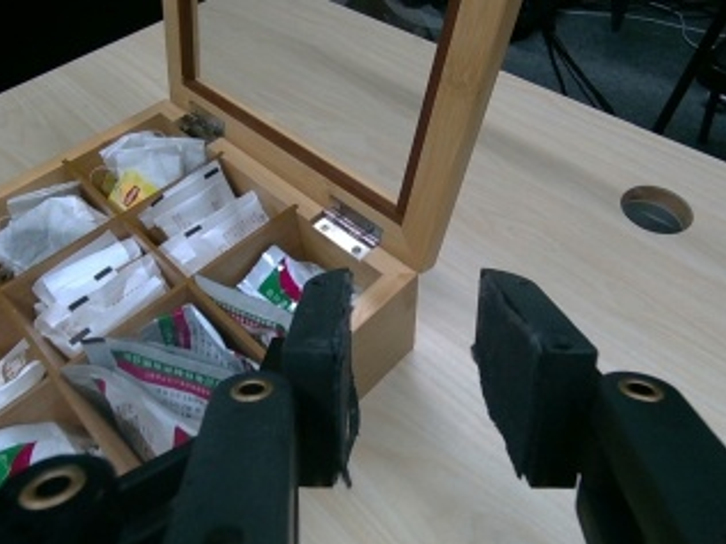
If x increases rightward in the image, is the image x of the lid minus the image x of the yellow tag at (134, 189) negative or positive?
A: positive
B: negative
A
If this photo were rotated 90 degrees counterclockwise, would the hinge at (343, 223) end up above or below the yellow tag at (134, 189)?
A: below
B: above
B
